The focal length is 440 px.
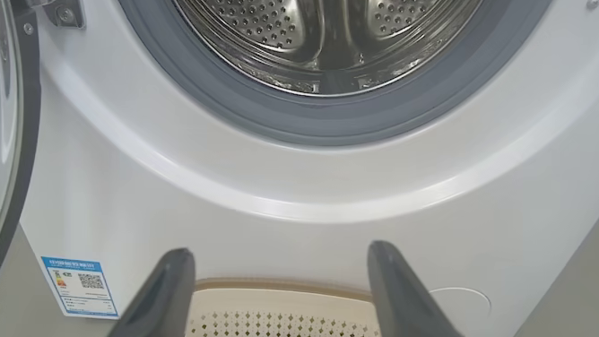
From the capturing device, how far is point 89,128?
36.5 centimetres

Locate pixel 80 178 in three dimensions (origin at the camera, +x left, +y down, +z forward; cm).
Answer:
(19.9, 1.0, 39.9)

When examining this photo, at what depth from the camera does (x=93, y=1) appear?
0.319 m

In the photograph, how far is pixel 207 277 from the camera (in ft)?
1.567

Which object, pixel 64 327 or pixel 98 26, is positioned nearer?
pixel 98 26

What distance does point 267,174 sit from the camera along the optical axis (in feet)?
1.364

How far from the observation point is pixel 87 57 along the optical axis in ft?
1.128

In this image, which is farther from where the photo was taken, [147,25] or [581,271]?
[581,271]

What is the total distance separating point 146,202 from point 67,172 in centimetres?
7.4

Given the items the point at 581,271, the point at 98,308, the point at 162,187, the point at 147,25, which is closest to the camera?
the point at 147,25

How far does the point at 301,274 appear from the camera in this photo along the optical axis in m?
0.477

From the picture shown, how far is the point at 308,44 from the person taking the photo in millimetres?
370

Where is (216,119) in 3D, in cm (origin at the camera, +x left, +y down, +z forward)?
(7.2, -4.1, 38.2)

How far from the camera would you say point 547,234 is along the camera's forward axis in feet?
1.437

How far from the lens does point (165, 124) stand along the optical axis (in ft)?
1.253

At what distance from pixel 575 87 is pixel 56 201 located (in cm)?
46.5

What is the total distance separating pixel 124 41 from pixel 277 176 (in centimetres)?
17.4

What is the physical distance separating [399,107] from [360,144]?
5.0cm

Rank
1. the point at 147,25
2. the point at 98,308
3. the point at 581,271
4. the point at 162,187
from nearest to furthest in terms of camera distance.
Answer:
the point at 147,25, the point at 162,187, the point at 98,308, the point at 581,271

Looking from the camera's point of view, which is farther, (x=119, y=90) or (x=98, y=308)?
(x=98, y=308)

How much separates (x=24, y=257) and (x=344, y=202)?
0.480m

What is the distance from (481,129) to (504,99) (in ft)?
0.101

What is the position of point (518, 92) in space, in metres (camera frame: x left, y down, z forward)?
(-0.176, -0.062, 0.362)
